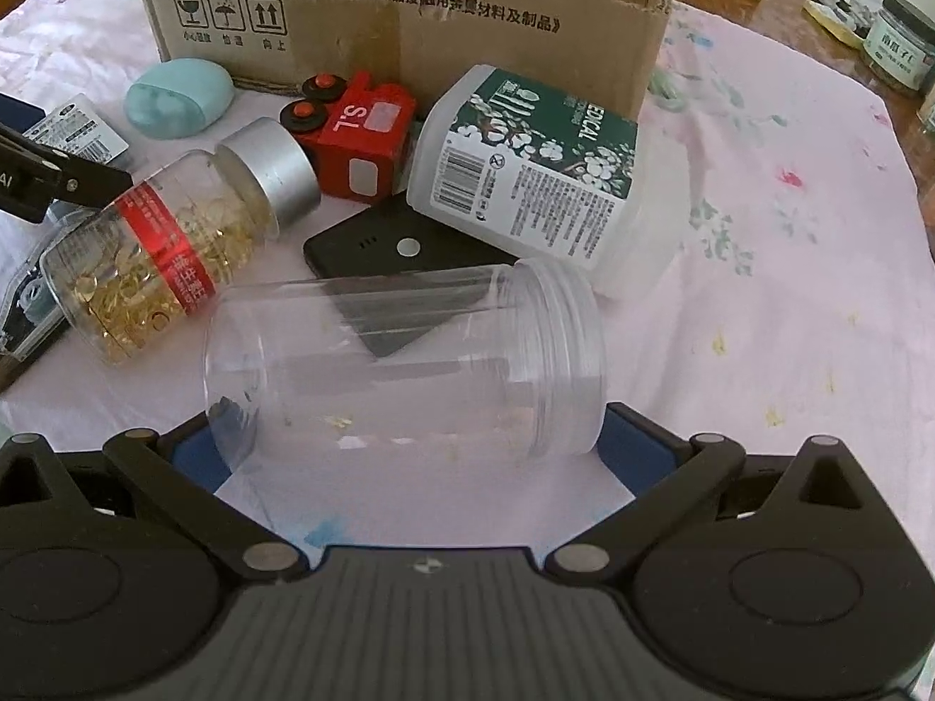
Input: Set the gripper width for the green label at (531, 172): how wide is it, in cm? Format: JSON
Output: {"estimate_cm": 5.5}
Input: What is the depth value of the red toy car at (361, 144), in cm? Format: JSON
Output: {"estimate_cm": 18.1}
Input: How far off is the silver cap at (282, 171) from whoever took this picture, in cm? Format: JSON
Output: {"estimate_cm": 16.3}
